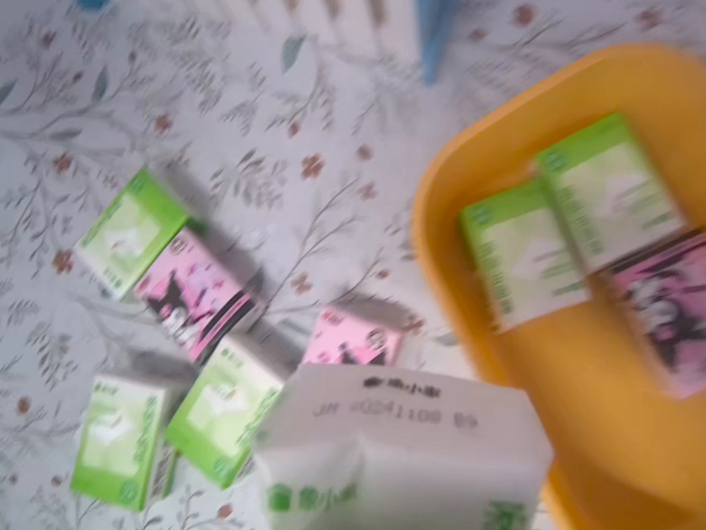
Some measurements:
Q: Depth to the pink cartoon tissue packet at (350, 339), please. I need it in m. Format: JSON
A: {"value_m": 0.237}
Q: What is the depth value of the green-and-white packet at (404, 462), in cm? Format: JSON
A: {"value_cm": 5.9}
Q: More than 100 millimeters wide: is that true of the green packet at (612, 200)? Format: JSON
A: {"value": false}
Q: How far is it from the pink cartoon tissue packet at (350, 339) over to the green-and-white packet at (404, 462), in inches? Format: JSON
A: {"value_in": 7.1}
